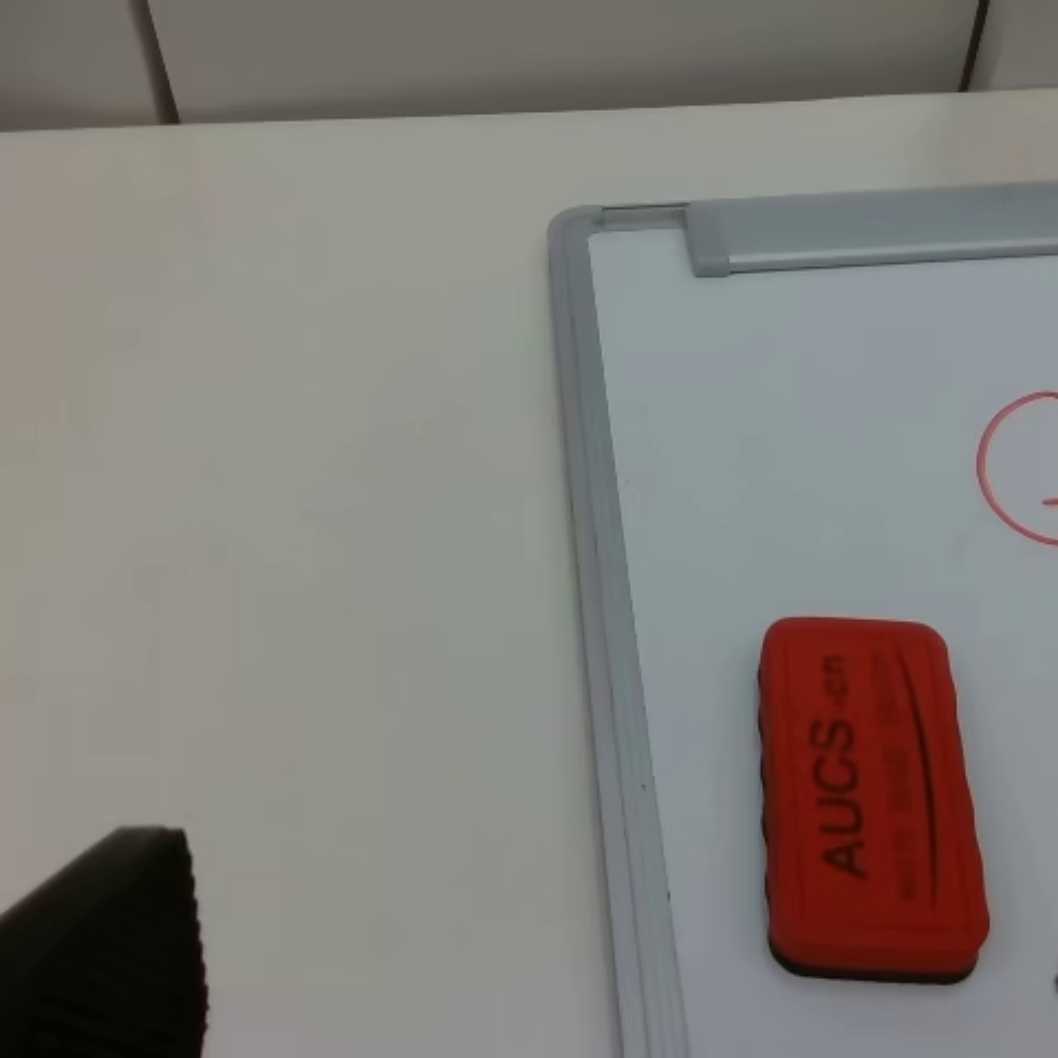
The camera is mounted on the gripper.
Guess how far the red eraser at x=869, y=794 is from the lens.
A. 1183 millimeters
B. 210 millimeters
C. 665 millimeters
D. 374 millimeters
D
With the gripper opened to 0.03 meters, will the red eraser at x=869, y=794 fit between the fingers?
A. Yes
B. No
B
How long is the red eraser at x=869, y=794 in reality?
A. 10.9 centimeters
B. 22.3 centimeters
A
